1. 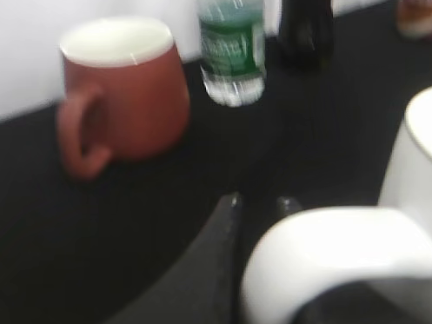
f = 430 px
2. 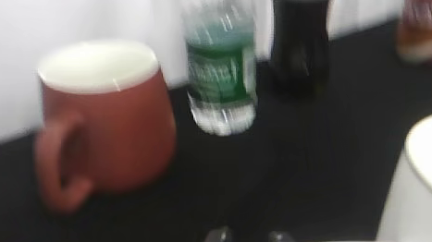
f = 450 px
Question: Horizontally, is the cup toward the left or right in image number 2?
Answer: left

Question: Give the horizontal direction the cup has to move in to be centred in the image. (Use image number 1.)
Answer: right

